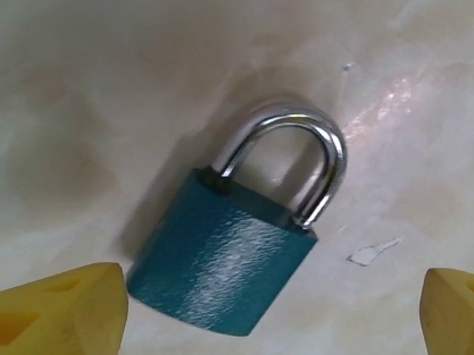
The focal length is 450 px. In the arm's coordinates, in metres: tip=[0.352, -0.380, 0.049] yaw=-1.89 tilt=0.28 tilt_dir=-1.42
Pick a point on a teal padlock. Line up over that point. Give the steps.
Teal padlock: pixel (219, 252)
Where the gripper would land: (259, 249)
Offset right in the image ≈ -0.010 m
Offset up in the image ≈ 0.001 m
Image right, in the arm's axes = (cos(yaw), sin(yaw)) = (cos(-1.89), sin(-1.89)) = (-0.314, -0.949)
Image up, in the arm's axes = (-sin(yaw), cos(yaw)) = (0.949, -0.314)
Move = offset right · image right + offset up · image up = -0.010 · (-0.314, -0.949) + 0.001 · (0.949, -0.314) = (0.004, 0.009) m
Goal = tip + move = (0.352, -0.380) + (0.004, 0.009) = (0.356, -0.371) m
Length of the move = √(0.004² + 0.009²) = 0.010 m
Lined up before the move (within 0.02 m)? 0.010 < 0.02, so yes
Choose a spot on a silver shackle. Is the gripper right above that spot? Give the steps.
Silver shackle: pixel (301, 148)
Where the gripper would land: (259, 249)
Offset right in the image ≈ 0.015 m
Offset up in the image ≈ 0.020 m
Image right, in the arm's axes = (cos(yaw), sin(yaw)) = (cos(-1.89), sin(-1.89)) = (-0.314, -0.949)
Image up, in the arm's axes = (-sin(yaw), cos(yaw)) = (0.949, -0.314)
Move = offset right · image right + offset up · image up = 0.015 · (-0.314, -0.949) + 0.020 · (0.949, -0.314) = (0.014, -0.021) m
Goal = tip + move = (0.352, -0.380) + (0.014, -0.021) = (0.366, -0.401) m
Length of the move = √(0.014² + (-0.021)²) = 0.025 m
Lined up (within 0.02 m)? 0.025 ≥ 0.02, so no
